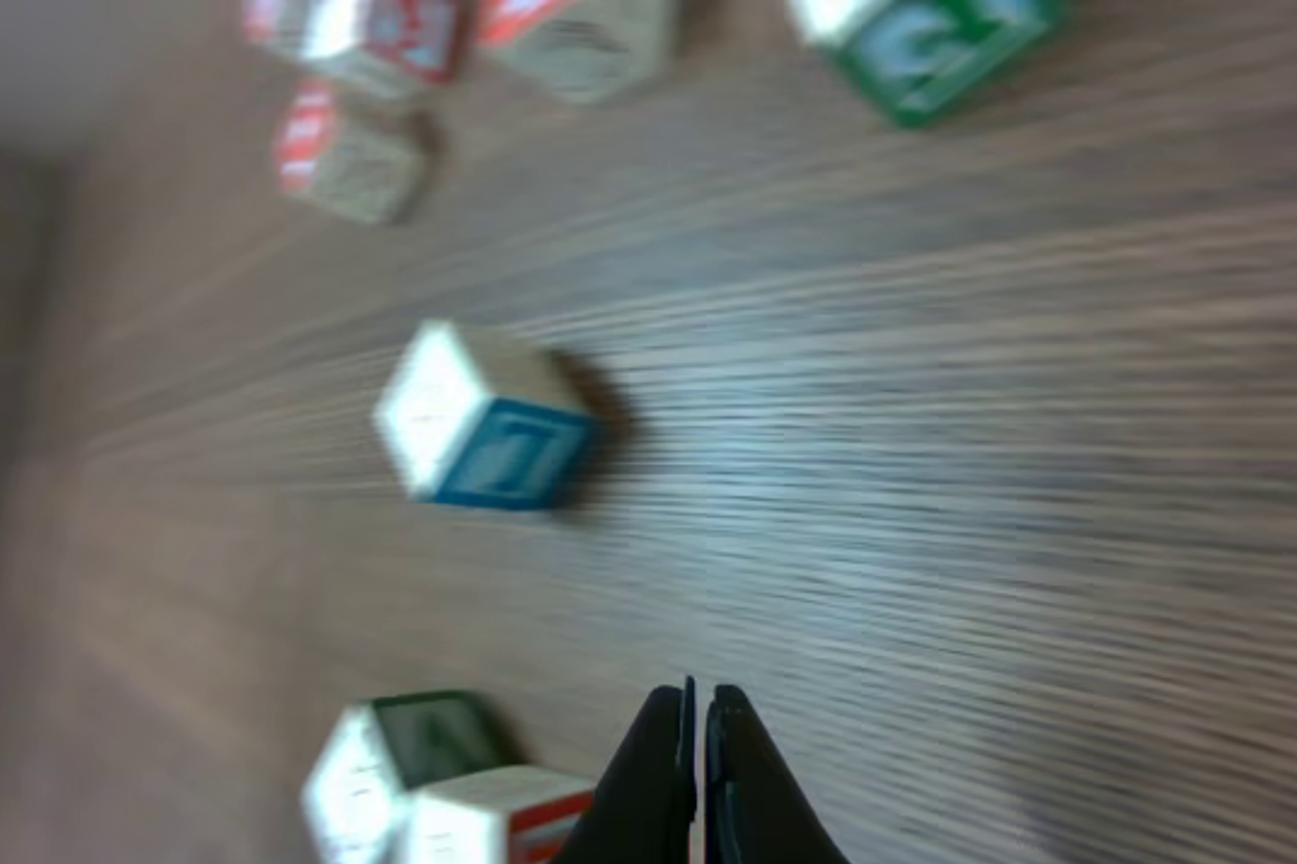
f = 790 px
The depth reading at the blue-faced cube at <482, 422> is 161 mm.
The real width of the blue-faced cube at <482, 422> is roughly 45 mm.
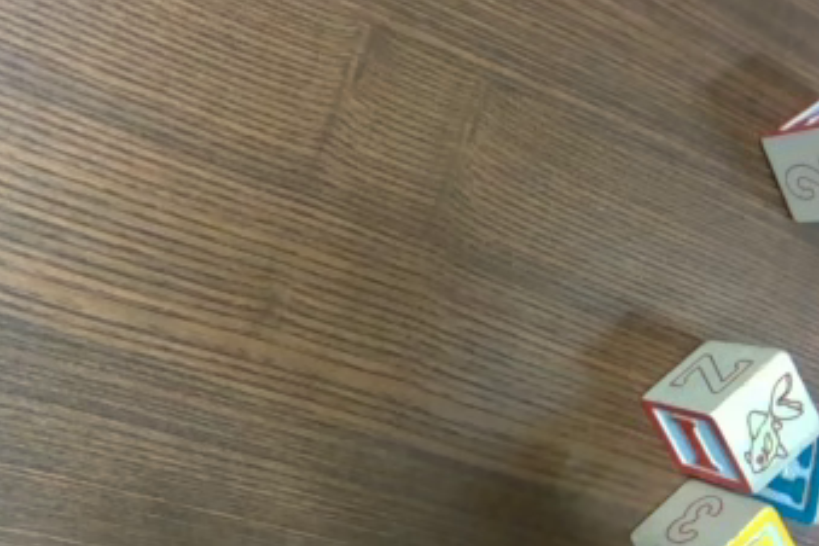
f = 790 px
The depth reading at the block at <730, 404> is 211 mm.
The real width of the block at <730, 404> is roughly 43 mm.
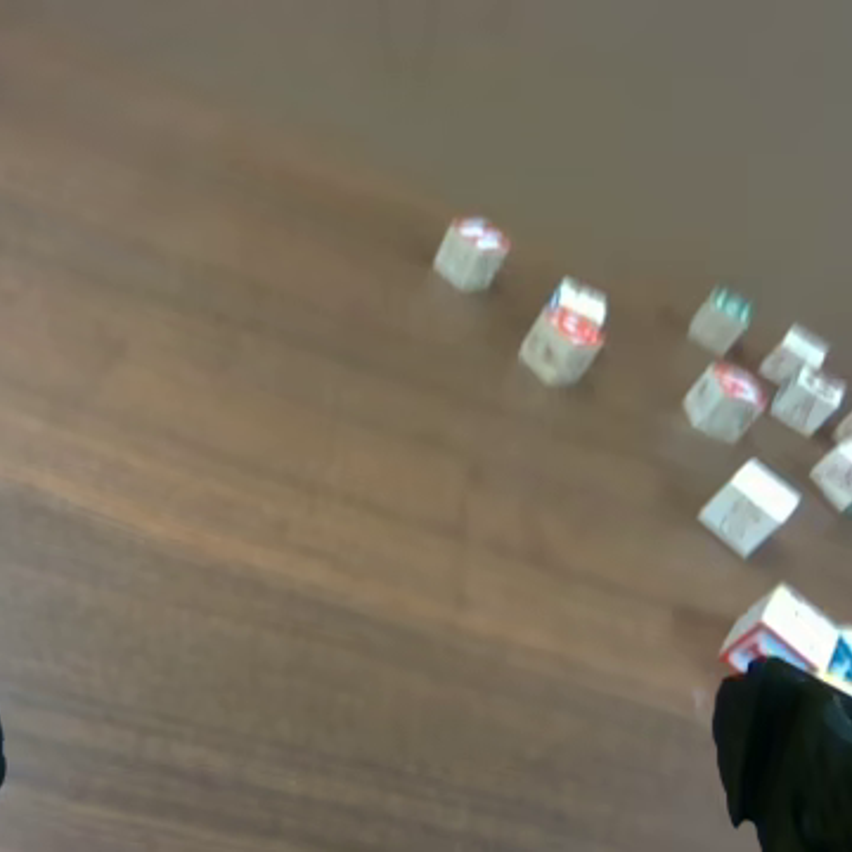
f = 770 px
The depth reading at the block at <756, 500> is 371 mm.
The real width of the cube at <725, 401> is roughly 37 mm.
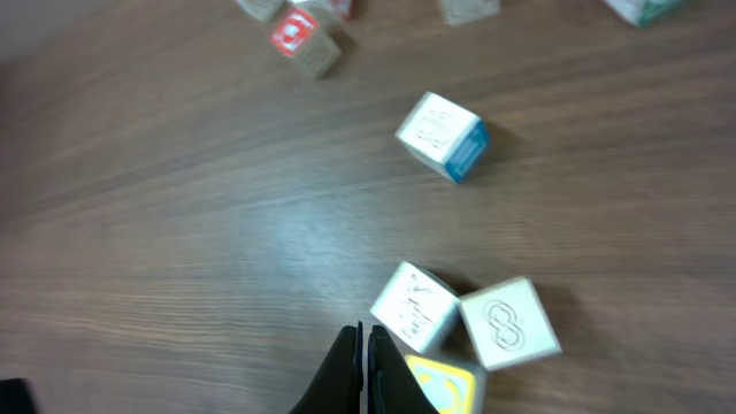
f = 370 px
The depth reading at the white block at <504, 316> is 151 mm.
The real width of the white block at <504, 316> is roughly 30 mm.
